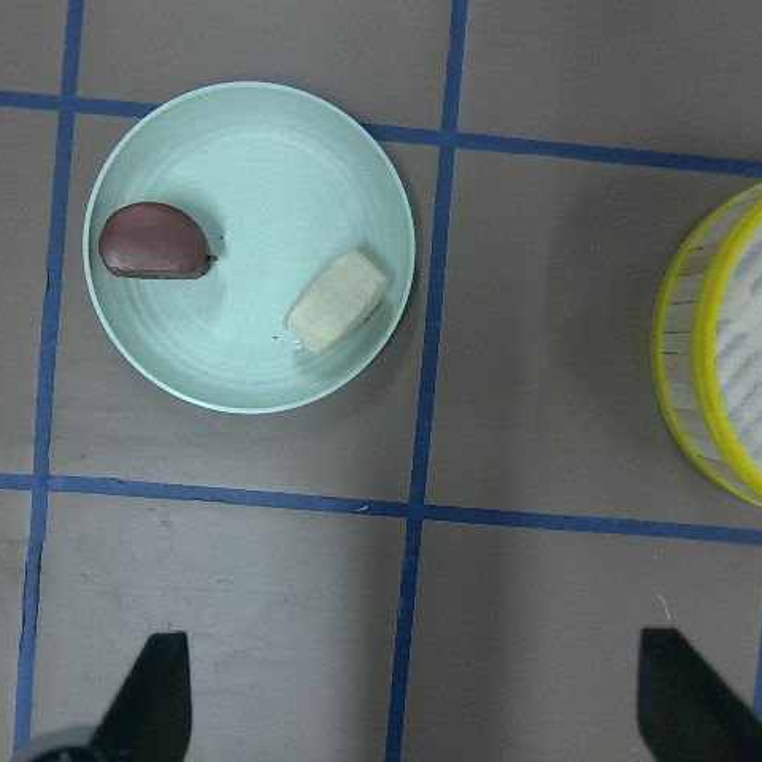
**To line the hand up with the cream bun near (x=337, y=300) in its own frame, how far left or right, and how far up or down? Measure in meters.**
0.021m to the left; 0.077m up

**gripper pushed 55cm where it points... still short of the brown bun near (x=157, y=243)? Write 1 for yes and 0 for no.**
0

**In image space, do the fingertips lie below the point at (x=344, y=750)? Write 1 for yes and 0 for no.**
0

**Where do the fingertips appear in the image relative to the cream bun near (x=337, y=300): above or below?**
below

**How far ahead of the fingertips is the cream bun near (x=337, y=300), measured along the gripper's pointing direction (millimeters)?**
273mm

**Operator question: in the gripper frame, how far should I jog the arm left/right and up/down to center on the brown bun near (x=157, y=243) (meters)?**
0.125m to the left; 0.110m up

